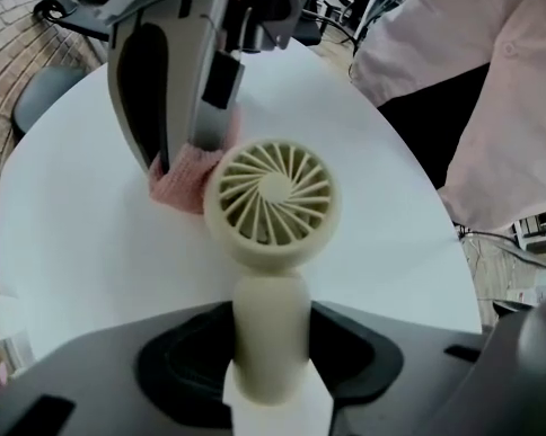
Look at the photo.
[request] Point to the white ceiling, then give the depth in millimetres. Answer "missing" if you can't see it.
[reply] missing
